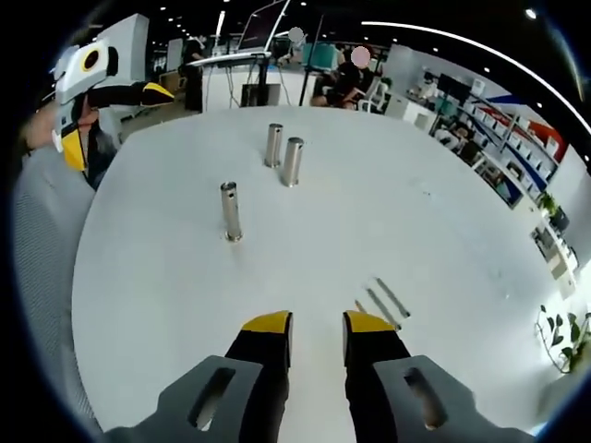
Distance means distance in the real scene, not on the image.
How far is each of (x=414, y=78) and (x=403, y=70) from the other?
13.63 inches

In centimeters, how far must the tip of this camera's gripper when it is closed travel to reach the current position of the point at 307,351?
3.5

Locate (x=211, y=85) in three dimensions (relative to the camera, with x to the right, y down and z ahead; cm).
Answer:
(-89.0, -131.6, 132.7)

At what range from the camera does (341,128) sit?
459mm

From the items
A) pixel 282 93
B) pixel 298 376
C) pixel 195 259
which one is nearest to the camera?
pixel 298 376

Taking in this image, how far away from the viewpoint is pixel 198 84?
7.099 ft

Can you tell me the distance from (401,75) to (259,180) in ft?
17.800

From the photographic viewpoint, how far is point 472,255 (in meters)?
0.235

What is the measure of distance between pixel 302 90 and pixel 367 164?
64.81 inches

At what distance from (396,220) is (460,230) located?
6.00 inches

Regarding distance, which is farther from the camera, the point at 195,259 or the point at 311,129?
the point at 311,129

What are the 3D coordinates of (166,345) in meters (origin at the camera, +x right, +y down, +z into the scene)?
(-0.111, 0.095, 0.103)

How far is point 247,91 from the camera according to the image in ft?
5.957

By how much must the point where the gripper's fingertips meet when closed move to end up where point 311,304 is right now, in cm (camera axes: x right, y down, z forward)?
(0.0, 0.4, 3.0)

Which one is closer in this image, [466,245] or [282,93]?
[466,245]

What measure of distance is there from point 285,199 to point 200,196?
10.7 centimetres

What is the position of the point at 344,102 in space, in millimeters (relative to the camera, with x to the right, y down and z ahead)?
(434, -1410, 1907)

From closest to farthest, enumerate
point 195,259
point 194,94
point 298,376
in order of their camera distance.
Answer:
point 298,376
point 195,259
point 194,94

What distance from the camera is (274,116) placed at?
44.4 centimetres

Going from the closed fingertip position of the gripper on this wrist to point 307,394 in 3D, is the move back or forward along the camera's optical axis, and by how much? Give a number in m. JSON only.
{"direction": "back", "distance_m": 0.021}

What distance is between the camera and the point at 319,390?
10.7 cm

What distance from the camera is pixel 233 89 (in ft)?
4.709

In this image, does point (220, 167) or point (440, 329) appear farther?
point (220, 167)

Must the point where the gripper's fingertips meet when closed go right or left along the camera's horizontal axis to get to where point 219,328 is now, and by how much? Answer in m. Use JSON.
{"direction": "left", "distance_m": 0.072}

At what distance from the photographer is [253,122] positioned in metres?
0.398

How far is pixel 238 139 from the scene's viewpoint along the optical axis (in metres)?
0.327

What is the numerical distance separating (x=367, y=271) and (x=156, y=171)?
1.080 feet
